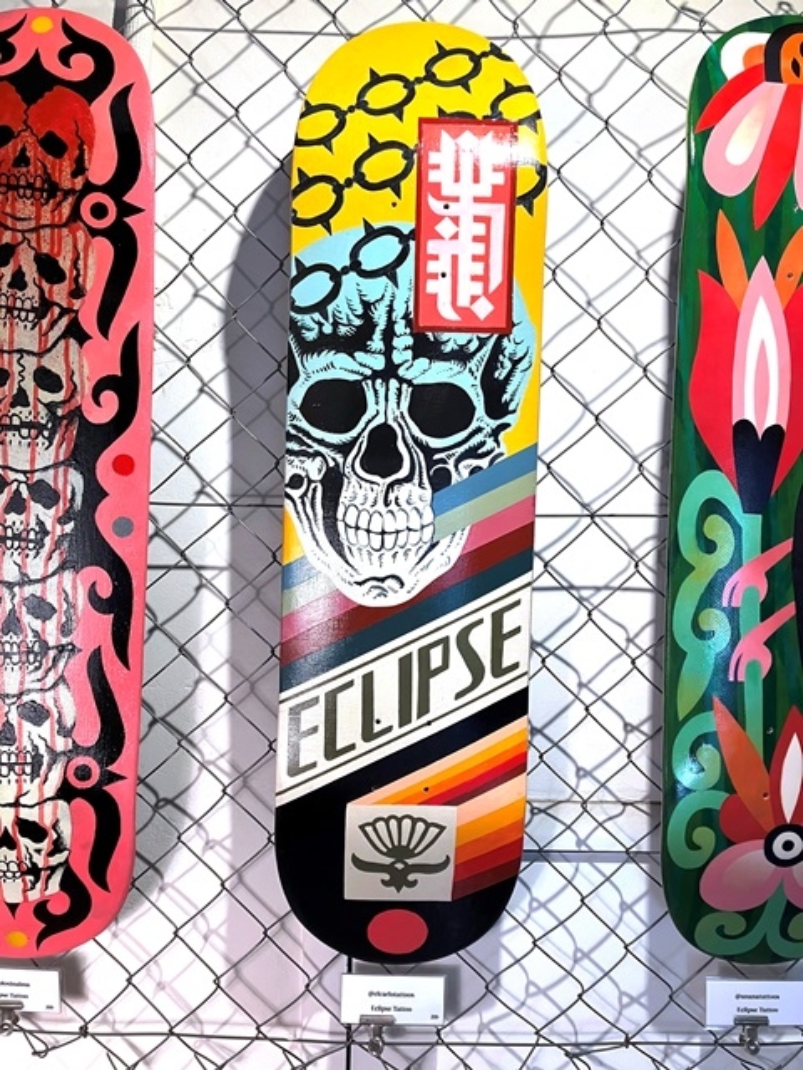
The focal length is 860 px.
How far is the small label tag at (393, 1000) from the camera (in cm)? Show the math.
Endpoints: (340, 999), (445, 1001)
Actual size ≈ 9.1 cm
Apparent size = √((445 - 340)² + (1001 - 999)²) = 105 px
Depth = focal length × actual size / apparent size = 860 × 9.1 / 105 = 74.5 cm
